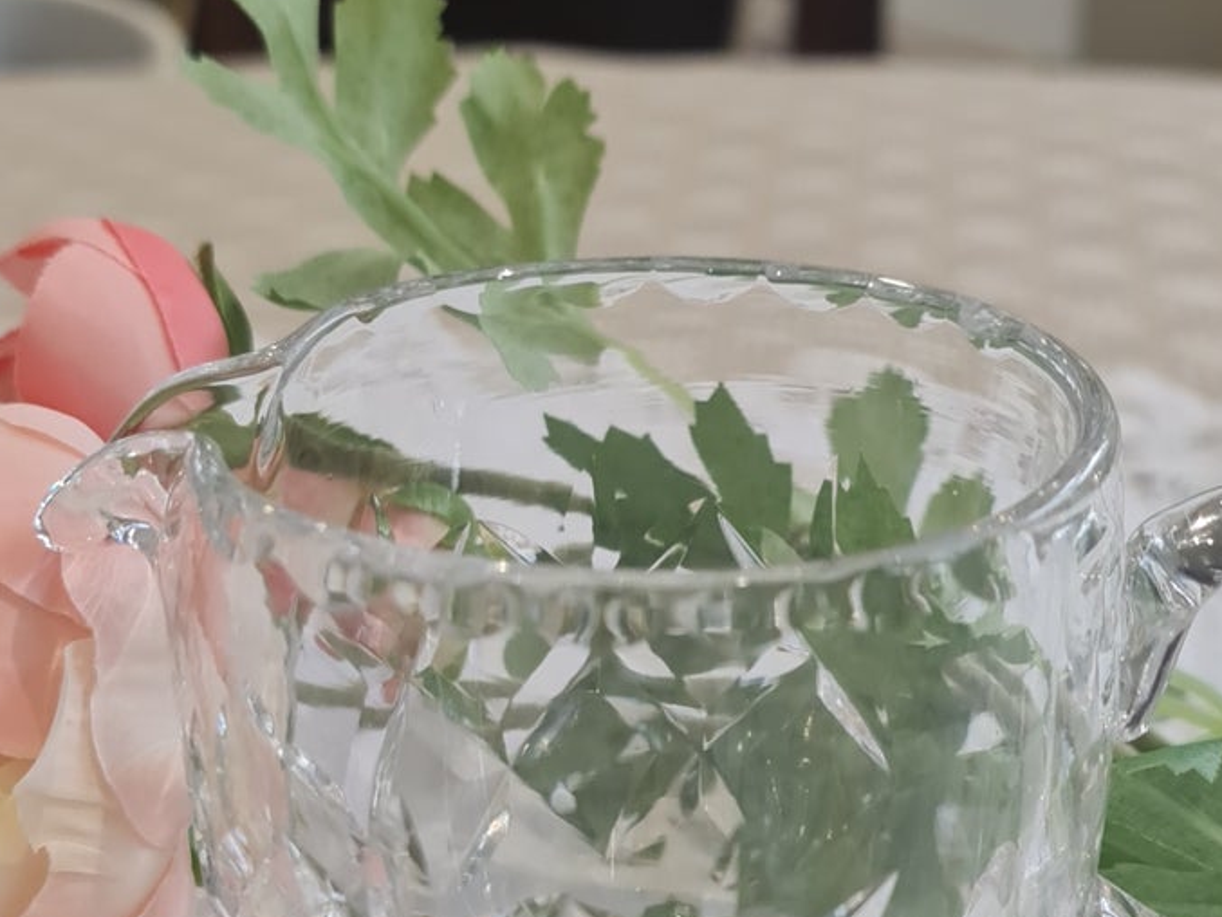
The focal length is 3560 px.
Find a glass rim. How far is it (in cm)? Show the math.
Location: (683, 582)
Edges: (197, 450), (1112, 426)
Size in the image = √((1112 − 197)² + (450 − 426)²) = 915 px
True size ≈ 6.9 cm
Depth = focal length × true size / size in the image = 3560 × 6.9 / 915 = 26.8 cm
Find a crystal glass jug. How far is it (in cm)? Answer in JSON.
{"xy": [722, 766], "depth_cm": 26.5}
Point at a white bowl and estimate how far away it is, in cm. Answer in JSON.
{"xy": [22, 24], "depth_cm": 86.4}
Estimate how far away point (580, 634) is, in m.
0.259
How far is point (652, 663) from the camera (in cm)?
25.9
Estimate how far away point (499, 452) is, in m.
0.322
